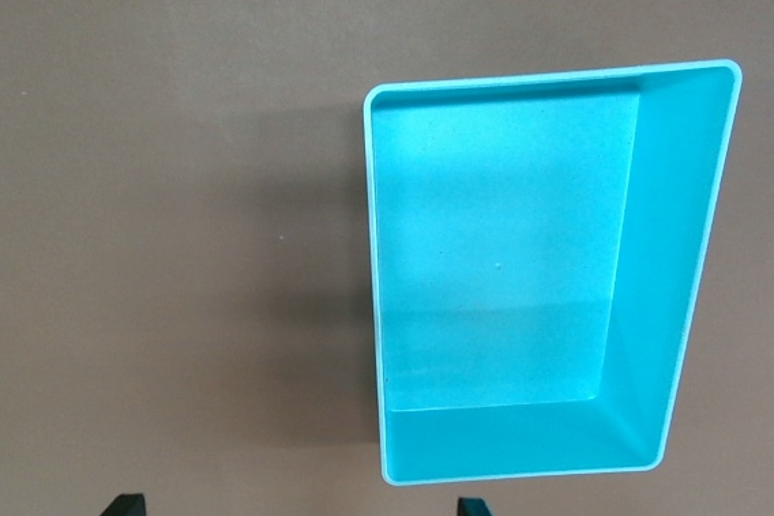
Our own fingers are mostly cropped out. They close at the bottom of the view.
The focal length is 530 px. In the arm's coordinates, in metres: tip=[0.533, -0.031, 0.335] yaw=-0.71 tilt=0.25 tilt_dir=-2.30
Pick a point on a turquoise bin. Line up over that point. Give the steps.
Turquoise bin: pixel (668, 263)
Spot straight below the gripper: (326, 252)
Offset right in the picture ≈ 0.266 m
Offset up in the picture ≈ 0.008 m, after correcting for the viewing angle (in raw pixels, the point is below the landing spot)
Picture right, in the arm's axes = (cos(yaw), sin(yaw)) = (cos(-0.71), sin(-0.71)) = (0.758, -0.652)
Picture up, in the arm's axes = (-sin(yaw), cos(yaw)) = (0.652, 0.758)
Move = offset right × picture right + offset up × picture up = 0.266 × (0.758, -0.652) + 0.008 × (0.652, 0.758) = (0.207, -0.167) m
Target = tip + move = (0.533, -0.031) + (0.207, -0.167) = (0.740, -0.198) m
Length of the move = √(0.207² + (-0.167)²) = 0.266 m
Lined up to begin with (within 0.02 m)? 0.266 ≥ 0.02, so no
